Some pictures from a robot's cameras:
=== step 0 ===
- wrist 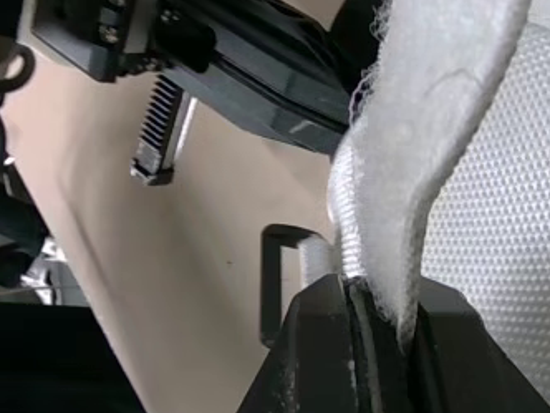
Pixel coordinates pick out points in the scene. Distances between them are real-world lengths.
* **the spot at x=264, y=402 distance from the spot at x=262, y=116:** 111 mm
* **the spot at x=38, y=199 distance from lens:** 422 mm
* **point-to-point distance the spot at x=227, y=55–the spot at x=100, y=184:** 196 mm
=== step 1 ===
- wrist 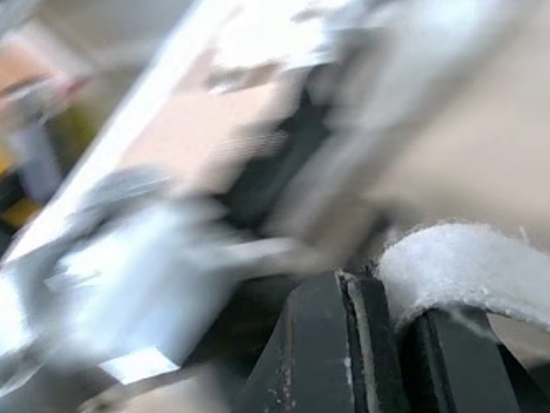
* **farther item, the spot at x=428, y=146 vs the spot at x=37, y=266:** the spot at x=428, y=146
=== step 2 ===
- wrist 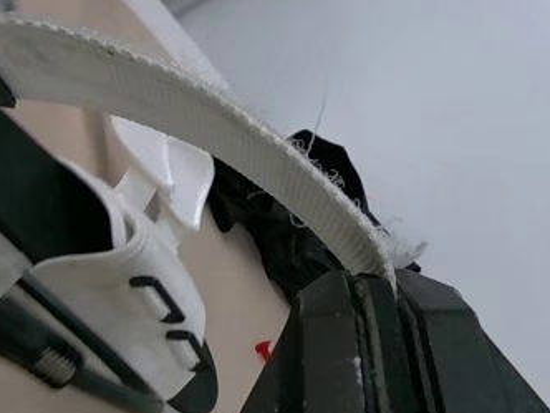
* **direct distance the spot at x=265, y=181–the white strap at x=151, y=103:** 16 mm
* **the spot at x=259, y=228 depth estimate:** 658 mm
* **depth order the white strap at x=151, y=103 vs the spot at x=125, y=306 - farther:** the spot at x=125, y=306
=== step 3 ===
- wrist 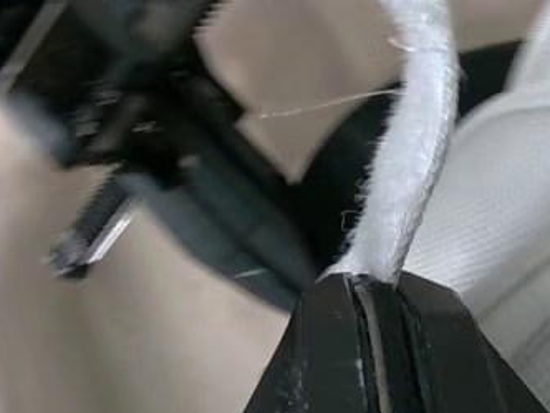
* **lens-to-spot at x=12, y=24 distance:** 142 mm
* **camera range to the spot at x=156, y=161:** 174 mm
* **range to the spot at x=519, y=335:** 91 mm
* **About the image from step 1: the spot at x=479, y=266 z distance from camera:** 78 mm
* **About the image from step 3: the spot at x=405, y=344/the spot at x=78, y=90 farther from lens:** the spot at x=78, y=90
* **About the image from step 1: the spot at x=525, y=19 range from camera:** 315 mm
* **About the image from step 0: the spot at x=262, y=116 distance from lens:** 168 mm
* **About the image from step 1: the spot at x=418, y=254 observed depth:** 81 mm
